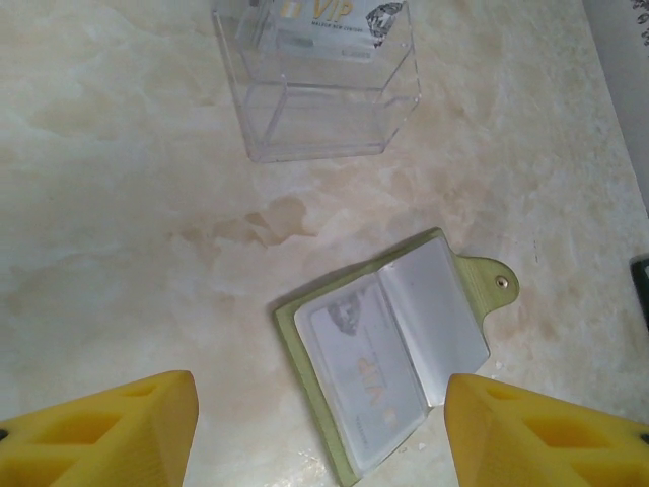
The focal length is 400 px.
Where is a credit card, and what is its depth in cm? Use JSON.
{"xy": [348, 330], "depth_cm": 22.8}
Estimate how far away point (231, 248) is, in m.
0.210
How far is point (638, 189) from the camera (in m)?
0.558
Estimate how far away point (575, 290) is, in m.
0.400
